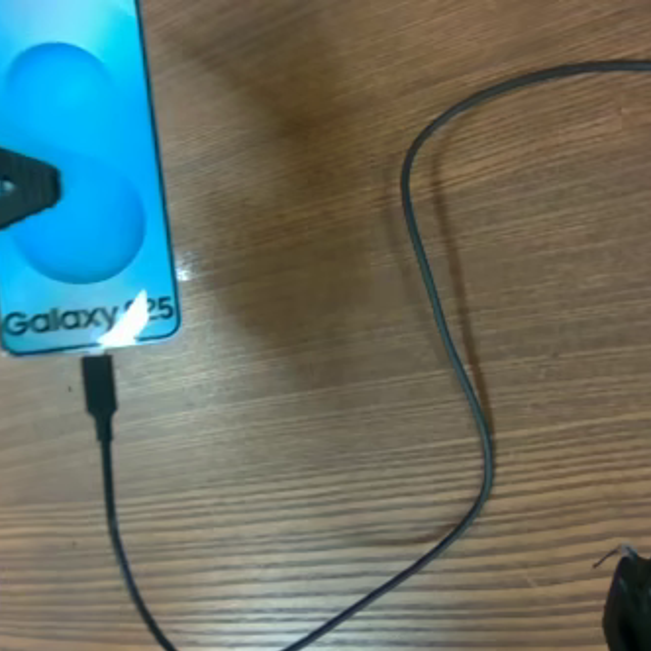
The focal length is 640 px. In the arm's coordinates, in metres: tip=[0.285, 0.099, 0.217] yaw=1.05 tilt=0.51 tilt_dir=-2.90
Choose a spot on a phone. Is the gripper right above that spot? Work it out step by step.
Phone: pixel (65, 177)
Where the gripper would land: (475, 395)
Offset right in the picture ≈ -0.141 m
Offset up in the picture ≈ 0.092 m
Picture right, in the arm's axes = (cos(yaw), sin(yaw)) = (cos(1.05), sin(1.05)) = (0.498, 0.867)
Picture up, in the arm's axes = (-sin(yaw), cos(yaw)) = (-0.867, 0.498)
Move = offset right × picture right + offset up × picture up = -0.141 × (0.498, 0.867) + 0.092 × (-0.867, 0.498) = (-0.150, -0.076) m
Target = tip + move = (0.285, 0.099) + (-0.150, -0.076) = (0.135, 0.023) m
Distance to move = √((-0.150)² + (-0.076)²) = 0.168 m
Lined up (within 0.02 m)? 0.168 ≥ 0.02, so no
